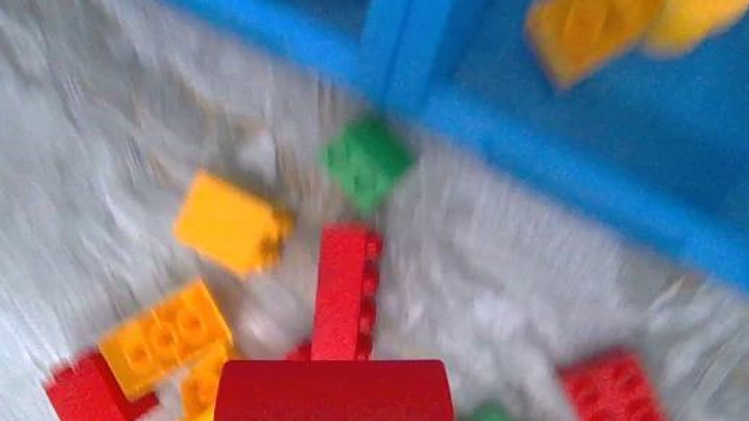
Q: Looking at this image, is the green brick near <367, 158> placed to the right or the left of the yellow lego near <234, 229>?
A: right
Q: Is the yellow lego near <234, 229> wider than what fits between fingers that open to 1.4 centimeters? Return a boolean.
A: True
Q: Picture-wise, does getting the green brick near <367, 158> to the yellow lego near <234, 229> require moving it down or up?
A: down
